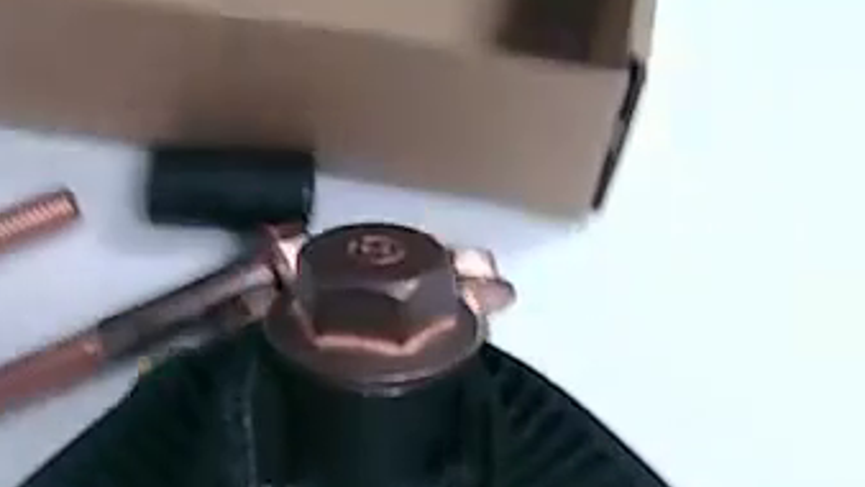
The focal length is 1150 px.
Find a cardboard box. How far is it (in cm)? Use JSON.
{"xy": [259, 78], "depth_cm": 23.4}
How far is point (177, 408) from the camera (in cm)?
11.6
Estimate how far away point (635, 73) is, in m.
0.21
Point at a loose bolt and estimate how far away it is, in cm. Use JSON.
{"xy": [106, 337], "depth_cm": 22.7}
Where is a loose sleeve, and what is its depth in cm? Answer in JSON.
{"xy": [234, 185], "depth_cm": 24.1}
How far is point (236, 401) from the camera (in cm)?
11.8
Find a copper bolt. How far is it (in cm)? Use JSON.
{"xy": [377, 298], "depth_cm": 11.3}
